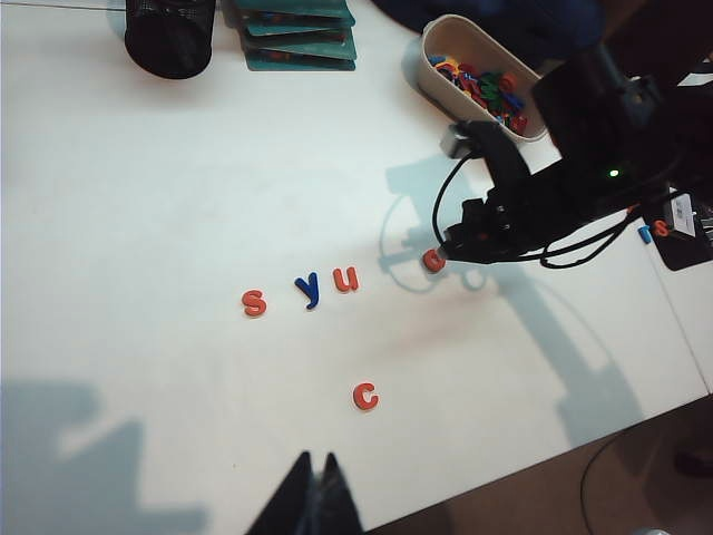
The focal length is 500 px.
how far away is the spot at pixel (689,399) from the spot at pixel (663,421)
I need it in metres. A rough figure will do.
Approximately 1.02 m.
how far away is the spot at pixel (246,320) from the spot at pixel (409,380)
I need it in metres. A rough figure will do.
Approximately 0.17 m.
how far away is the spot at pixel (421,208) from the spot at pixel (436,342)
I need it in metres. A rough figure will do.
Approximately 0.15 m.
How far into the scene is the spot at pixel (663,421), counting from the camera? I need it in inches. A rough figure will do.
I'd estimate 58 in.
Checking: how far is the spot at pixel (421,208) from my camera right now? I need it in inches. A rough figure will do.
Approximately 23 in.
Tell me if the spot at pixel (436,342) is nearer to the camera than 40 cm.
No
